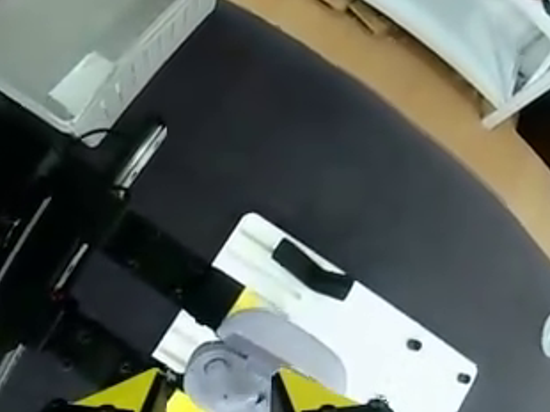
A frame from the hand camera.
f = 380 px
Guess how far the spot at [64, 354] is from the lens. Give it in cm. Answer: Approximately 11.7 centimetres.
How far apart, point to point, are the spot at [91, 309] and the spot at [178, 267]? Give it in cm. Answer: Just about 20.2 centimetres.
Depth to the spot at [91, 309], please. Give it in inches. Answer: About 11.2 inches from the camera.
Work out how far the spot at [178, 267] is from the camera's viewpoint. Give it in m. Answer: About 0.134 metres.
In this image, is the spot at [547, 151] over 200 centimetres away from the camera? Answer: No.
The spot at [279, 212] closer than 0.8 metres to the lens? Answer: Yes.
